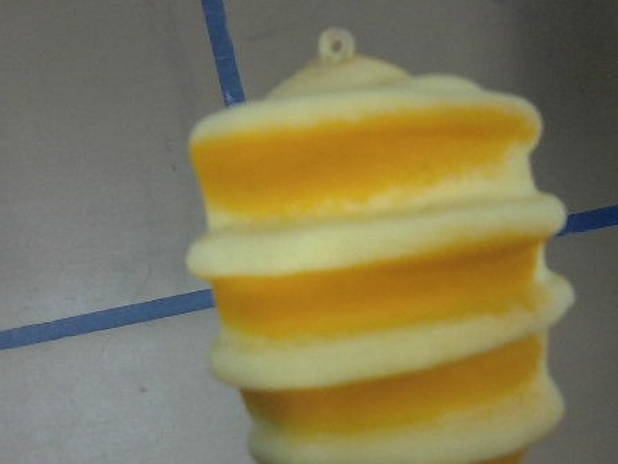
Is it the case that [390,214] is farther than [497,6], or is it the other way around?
[497,6]

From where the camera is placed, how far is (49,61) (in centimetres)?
31.2

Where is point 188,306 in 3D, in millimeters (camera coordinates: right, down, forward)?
(-61, 38, 332)

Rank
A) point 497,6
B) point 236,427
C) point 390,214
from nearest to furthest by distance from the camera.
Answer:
point 390,214 < point 497,6 < point 236,427

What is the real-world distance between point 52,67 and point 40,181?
0.181 feet

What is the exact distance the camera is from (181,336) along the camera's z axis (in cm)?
33.5

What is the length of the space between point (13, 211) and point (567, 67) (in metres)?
0.279

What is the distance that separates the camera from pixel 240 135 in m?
0.101

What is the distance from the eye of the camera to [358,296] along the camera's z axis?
98mm

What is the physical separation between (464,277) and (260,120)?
1.60 inches

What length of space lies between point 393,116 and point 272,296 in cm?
3.4

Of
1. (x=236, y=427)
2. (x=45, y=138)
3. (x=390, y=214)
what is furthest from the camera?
(x=236, y=427)

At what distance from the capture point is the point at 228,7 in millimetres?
303

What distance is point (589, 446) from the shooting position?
33.6cm

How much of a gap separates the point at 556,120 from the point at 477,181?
0.746ft

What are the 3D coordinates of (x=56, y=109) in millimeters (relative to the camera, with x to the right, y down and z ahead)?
(-121, -59, 316)

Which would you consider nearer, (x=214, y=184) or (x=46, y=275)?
(x=214, y=184)

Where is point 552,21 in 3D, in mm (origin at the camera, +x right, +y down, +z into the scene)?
(115, -100, 296)

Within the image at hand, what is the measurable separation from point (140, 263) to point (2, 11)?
134 millimetres

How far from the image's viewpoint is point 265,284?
99mm

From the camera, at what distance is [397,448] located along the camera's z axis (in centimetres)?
10.1

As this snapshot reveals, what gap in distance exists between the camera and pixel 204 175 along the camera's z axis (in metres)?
0.106

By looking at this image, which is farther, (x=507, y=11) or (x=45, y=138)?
(x=45, y=138)
